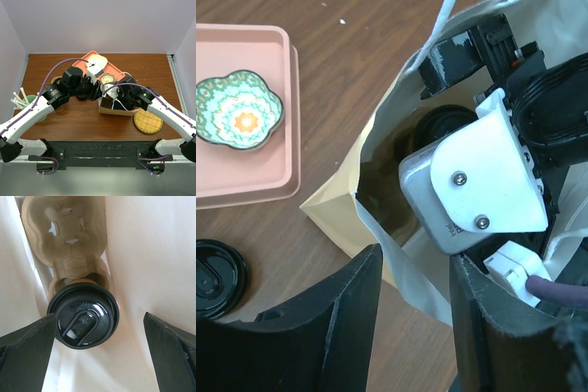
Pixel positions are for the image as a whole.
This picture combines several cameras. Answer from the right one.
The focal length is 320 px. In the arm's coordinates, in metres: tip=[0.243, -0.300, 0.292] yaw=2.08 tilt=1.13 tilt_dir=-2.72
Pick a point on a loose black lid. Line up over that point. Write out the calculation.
Loose black lid: at (202, 278)
Going straight down, the gripper lands at: (383, 275)
Gap right in the picture ≈ -0.200 m
Gap up in the picture ≈ -0.007 m
Picture right, in the arm's axes = (cos(yaw), sin(yaw)) = (cos(2.08), sin(2.08)) = (-0.487, 0.873)
Picture up, in the arm's axes = (-sin(yaw), cos(yaw)) = (-0.873, -0.487)
Move = gap right · picture right + gap up · picture up = -0.200 · (-0.487, 0.873) + (-0.007) · (-0.873, -0.487) = (0.104, -0.171) m
Goal = tip + move = (0.243, -0.300) + (0.104, -0.171) = (0.347, -0.471) m
Length of the move = √(0.104² + (-0.171)²) = 0.200 m
Already lined up (within 0.02 m)? 0.200 ≥ 0.02, so no
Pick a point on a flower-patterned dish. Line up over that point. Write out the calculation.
Flower-patterned dish: at (237, 110)
Going straight down, the gripper lands at: (383, 275)
Gap right in the picture ≈ -0.192 m
Gap up in the picture ≈ 0.196 m
Picture right, in the arm's axes = (cos(yaw), sin(yaw)) = (cos(2.08), sin(2.08)) = (-0.487, 0.873)
Picture up, in the arm's axes = (-sin(yaw), cos(yaw)) = (-0.873, -0.487)
Move = gap right · picture right + gap up · picture up = -0.192 · (-0.487, 0.873) + 0.196 · (-0.873, -0.487) = (-0.078, -0.263) m
Goal = tip + move = (0.243, -0.300) + (-0.078, -0.263) = (0.165, -0.563) m
Length of the move = √((-0.078)² + (-0.263)²) = 0.274 m
Already lined up (within 0.02 m)? 0.274 ≥ 0.02, so no
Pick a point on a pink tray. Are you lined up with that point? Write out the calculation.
Pink tray: at (239, 183)
Going straight down, the gripper lands at: (383, 275)
Gap right in the picture ≈ -0.181 m
Gap up in the picture ≈ 0.106 m
Picture right, in the arm's axes = (cos(yaw), sin(yaw)) = (cos(2.08), sin(2.08)) = (-0.487, 0.873)
Picture up, in the arm's axes = (-sin(yaw), cos(yaw)) = (-0.873, -0.487)
Move = gap right · picture right + gap up · picture up = -0.181 · (-0.487, 0.873) + 0.106 · (-0.873, -0.487) = (-0.004, -0.210) m
Goal = tip + move = (0.243, -0.300) + (-0.004, -0.210) = (0.239, -0.510) m
Length of the move = √((-0.004)² + (-0.210)²) = 0.210 m
Lined up (within 0.02 m)? 0.210 ≥ 0.02, so no
